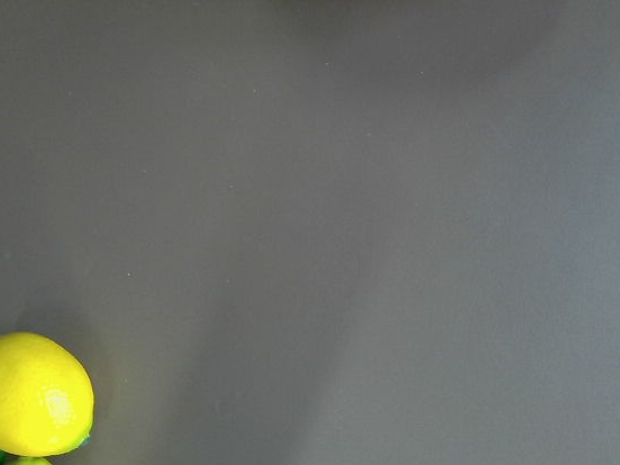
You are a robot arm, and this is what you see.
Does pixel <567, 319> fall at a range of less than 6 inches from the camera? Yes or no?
No
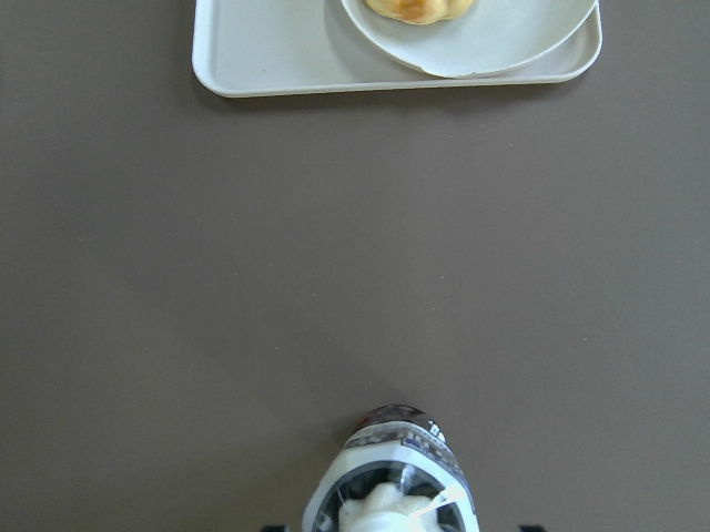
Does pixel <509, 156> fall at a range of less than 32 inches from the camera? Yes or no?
Yes
